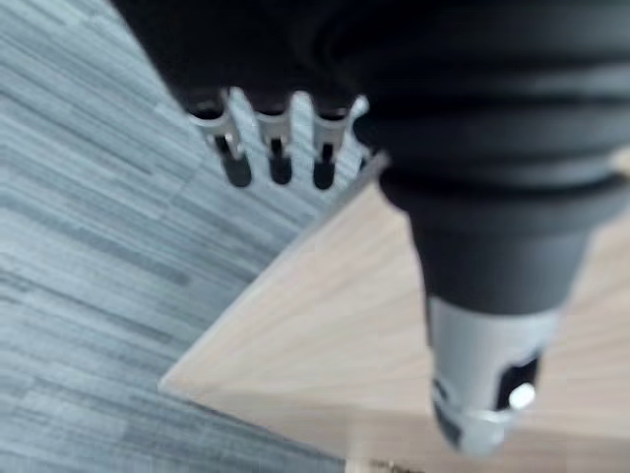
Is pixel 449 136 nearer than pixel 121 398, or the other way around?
pixel 449 136

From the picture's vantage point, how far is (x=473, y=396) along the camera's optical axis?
6.2cm

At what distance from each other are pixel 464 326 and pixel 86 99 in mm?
999

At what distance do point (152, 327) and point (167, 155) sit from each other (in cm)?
44.9

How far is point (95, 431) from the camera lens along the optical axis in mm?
475

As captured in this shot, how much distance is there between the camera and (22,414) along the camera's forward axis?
44.1 cm

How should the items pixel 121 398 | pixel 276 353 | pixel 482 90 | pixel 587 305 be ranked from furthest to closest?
pixel 121 398 > pixel 276 353 > pixel 587 305 > pixel 482 90

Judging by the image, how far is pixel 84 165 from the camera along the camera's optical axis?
664 millimetres

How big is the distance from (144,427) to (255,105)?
1.967 ft

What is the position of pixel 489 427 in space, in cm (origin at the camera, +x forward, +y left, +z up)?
(6.4, -3.6, -4.0)

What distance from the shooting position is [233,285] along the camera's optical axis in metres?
0.70

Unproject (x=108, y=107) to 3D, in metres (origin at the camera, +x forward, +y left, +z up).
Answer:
(0.765, 0.548, 0.343)

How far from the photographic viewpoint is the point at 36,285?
52.3 cm

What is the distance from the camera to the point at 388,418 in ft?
1.11

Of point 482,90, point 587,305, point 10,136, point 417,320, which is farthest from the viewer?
point 10,136

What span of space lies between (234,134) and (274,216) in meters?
0.71

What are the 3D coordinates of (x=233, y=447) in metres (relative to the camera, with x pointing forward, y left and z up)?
(0.556, 0.167, -0.384)

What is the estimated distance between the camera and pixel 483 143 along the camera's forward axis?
1.69 inches

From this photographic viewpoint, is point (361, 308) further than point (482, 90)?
Yes

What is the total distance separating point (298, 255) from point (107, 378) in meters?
0.54

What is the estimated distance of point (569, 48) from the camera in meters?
0.04

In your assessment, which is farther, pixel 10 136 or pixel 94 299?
pixel 10 136

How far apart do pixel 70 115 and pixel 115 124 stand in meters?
0.09
